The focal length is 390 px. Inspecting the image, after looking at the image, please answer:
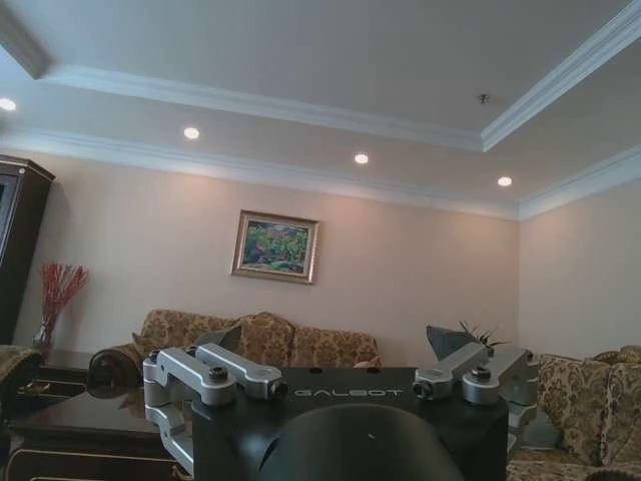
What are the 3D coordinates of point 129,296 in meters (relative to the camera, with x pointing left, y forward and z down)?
(1.697, 3.570, 0.479)

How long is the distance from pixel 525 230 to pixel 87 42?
13.803 feet

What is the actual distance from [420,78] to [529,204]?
228.5cm

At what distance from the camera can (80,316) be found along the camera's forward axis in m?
3.477

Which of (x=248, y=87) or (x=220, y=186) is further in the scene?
(x=220, y=186)

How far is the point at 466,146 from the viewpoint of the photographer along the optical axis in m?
3.173

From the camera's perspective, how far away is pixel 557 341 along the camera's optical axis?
3.441 meters

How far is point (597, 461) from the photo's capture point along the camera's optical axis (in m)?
1.951

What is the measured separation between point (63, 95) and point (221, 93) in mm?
1256

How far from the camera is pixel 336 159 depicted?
3687 mm

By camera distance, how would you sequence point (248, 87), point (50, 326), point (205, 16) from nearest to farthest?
1. point (205, 16)
2. point (248, 87)
3. point (50, 326)

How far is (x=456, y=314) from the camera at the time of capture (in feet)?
12.899

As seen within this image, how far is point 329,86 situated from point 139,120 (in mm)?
1686

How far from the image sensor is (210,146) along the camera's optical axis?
3.708 meters

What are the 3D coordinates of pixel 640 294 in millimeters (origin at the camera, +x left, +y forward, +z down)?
(-2276, 2721, 353)

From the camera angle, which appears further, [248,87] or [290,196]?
[290,196]

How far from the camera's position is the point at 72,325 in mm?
3454

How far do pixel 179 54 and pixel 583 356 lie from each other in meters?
3.761

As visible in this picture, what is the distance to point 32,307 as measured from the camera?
344.0cm

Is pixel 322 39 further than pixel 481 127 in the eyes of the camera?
No

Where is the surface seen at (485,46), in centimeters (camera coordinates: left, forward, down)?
(-96.5, 221.0, -112.1)

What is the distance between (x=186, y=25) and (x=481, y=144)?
2.341m

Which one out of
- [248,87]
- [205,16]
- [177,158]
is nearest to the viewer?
[205,16]
